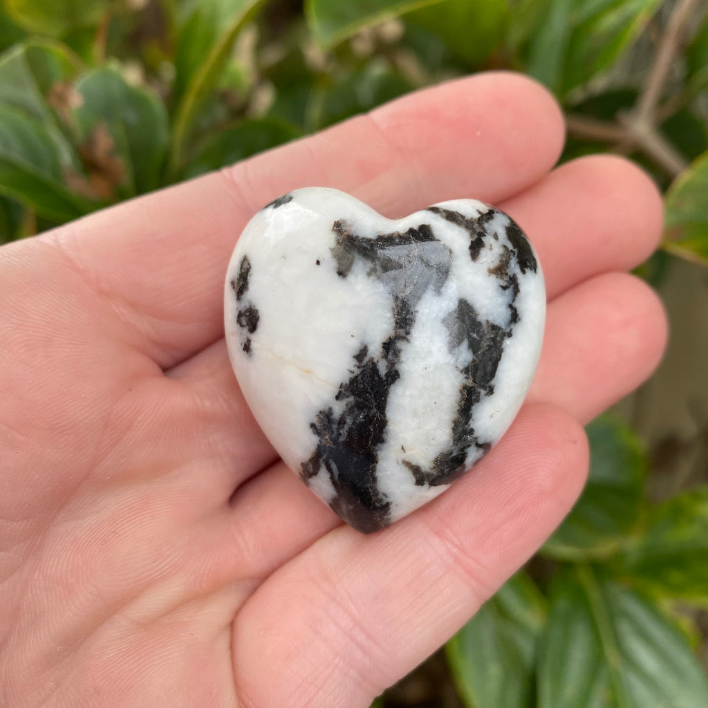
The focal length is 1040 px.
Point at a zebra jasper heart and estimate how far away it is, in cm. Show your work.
Position in the image: (381, 343)
Endpoints: (347, 196), (420, 505)
Size in pixels = √((420 - 347)² + (505 - 196)²) = 318 px
Real size ≈ 4.5 cm
Depth = focal length · real size / size in pixels = 1040 · 4.5 / 318 = 14.7 cm
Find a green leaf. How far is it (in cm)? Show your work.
Position in the image: (603, 495)
Endpoints: (581, 559), (626, 426)
Size in pixels = √((626 - 581)² + (559 - 426)²) = 140 px
Real size ≈ 2.5 cm
Depth = focal length · real size / size in pixels = 1040 · 2.5 / 140 = 18.6 cm
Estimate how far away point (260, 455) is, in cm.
16.7
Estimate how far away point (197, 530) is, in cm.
15.7
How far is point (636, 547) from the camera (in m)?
0.188
